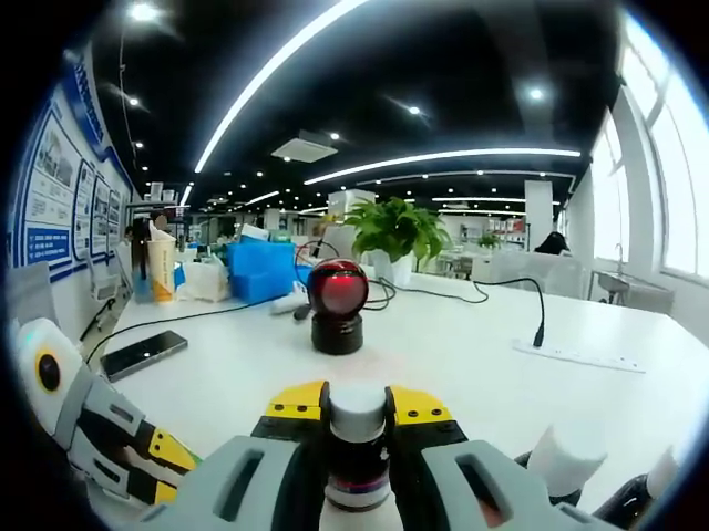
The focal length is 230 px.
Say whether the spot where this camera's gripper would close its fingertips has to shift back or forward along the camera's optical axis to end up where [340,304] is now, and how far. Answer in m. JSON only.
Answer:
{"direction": "forward", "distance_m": 0.186}

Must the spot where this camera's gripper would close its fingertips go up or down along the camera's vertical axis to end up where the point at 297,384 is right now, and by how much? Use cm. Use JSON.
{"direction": "down", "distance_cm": 8.0}

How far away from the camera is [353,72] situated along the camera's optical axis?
1.956 m

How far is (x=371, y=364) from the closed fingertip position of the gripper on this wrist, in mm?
196

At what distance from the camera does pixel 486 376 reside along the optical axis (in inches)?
10.28

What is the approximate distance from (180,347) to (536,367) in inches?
21.81

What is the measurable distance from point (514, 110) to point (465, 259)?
2563 mm

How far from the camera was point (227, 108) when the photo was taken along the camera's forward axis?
2.292 meters

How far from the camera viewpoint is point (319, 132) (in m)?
3.418

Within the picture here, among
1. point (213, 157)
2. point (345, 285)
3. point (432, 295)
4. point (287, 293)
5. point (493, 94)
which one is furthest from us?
point (213, 157)

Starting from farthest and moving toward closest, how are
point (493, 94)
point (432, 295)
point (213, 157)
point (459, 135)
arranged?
1. point (213, 157)
2. point (459, 135)
3. point (493, 94)
4. point (432, 295)

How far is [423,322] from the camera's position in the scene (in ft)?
1.545

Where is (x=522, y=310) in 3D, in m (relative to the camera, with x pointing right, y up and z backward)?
(0.429, -0.105, -0.526)

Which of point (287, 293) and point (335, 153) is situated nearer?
point (287, 293)

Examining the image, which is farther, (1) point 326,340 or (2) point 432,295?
(2) point 432,295

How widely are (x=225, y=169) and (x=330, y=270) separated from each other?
19.657 feet

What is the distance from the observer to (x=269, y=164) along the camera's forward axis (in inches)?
181.31

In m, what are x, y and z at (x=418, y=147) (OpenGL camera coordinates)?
(0.971, 2.253, -3.733)

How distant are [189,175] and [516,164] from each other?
7.577 meters

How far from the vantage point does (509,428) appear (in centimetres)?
16.0

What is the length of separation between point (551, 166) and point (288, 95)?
4841 millimetres

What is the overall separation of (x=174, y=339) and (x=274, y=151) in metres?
4.707

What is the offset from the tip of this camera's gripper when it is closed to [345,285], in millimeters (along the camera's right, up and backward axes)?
(-37, 36, -185)

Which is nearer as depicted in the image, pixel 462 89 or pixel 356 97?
pixel 462 89

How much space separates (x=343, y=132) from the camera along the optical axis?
3.417 metres

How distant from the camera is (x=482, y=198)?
184.90 inches

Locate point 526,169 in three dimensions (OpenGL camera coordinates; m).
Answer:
(3.373, 2.126, -3.660)
